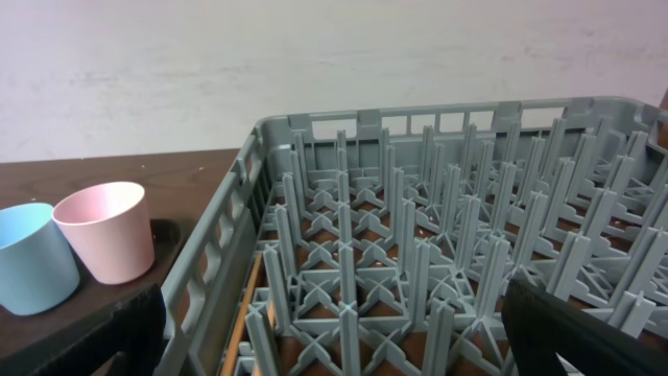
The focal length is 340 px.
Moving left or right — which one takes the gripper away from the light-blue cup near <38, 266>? right
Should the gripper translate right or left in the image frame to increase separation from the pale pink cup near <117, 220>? right
